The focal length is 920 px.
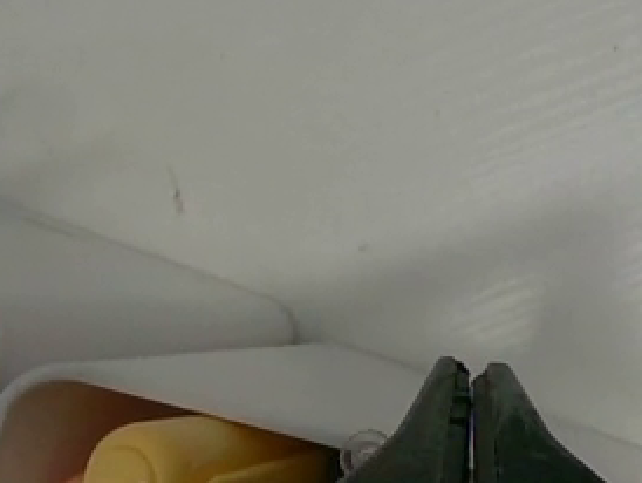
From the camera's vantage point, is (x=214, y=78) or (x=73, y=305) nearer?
(x=73, y=305)

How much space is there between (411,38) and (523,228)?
62mm

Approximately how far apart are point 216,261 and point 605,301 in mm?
110

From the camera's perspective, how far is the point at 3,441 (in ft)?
0.450

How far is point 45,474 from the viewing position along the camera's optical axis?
0.146m

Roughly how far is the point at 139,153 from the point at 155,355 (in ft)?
0.389

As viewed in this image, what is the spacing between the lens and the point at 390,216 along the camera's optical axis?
0.845 ft

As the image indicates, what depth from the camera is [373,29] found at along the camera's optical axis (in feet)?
0.860

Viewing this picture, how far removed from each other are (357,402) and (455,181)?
9.3 centimetres

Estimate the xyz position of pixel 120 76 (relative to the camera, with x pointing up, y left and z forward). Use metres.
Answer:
(0.048, 0.057, 0.283)

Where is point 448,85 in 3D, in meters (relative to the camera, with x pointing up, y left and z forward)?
(0.043, -0.036, 0.255)

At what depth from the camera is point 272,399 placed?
0.158 metres

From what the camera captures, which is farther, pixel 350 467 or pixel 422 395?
pixel 350 467

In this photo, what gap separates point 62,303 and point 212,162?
123 mm

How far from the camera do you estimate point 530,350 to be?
0.244 meters

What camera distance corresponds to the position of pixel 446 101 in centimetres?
25.5

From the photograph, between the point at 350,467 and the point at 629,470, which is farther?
the point at 629,470

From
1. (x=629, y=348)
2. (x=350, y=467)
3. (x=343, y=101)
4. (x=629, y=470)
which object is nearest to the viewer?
(x=350, y=467)

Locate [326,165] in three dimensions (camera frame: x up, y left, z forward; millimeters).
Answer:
(21, -2, 264)

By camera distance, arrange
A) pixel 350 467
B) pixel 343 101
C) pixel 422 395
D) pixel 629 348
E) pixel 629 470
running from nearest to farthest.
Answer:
pixel 422 395, pixel 350 467, pixel 629 470, pixel 629 348, pixel 343 101

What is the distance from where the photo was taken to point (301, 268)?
0.866 ft

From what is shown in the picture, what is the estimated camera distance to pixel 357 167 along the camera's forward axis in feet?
0.857
